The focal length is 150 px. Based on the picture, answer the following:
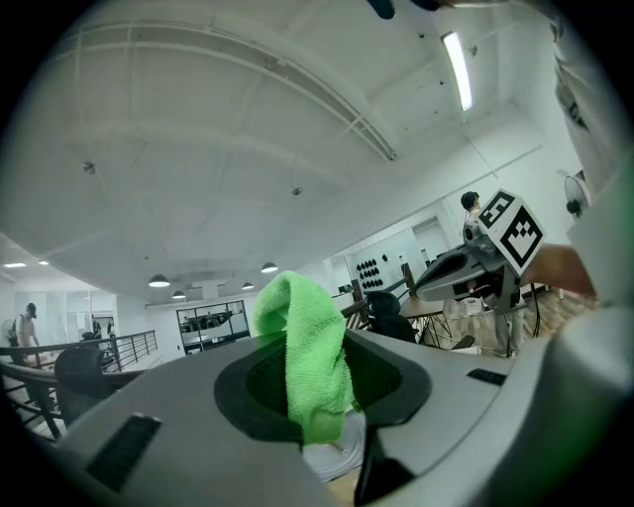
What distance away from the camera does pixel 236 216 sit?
3781 millimetres

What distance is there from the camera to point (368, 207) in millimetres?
3386

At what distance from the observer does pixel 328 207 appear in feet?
13.717

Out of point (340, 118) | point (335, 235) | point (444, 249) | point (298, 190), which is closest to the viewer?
point (340, 118)

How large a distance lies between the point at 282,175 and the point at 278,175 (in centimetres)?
8.5

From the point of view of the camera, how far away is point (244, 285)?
21.324 feet

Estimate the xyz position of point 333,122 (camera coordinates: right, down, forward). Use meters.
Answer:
(0.238, -2.204, 2.011)

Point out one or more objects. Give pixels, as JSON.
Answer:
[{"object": "cloth", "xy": [305, 347]}]

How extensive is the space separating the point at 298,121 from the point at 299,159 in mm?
791

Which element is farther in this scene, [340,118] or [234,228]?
[234,228]

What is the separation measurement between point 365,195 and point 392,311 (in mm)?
3200

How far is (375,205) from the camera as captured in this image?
127.63 inches

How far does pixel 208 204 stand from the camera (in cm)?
301.2

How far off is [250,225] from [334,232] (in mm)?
2599

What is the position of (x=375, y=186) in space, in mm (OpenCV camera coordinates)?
(1327, -1581, 3197)

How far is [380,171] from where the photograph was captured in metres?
3.075

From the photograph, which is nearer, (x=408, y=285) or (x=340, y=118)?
(x=340, y=118)

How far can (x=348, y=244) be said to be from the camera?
3842 mm
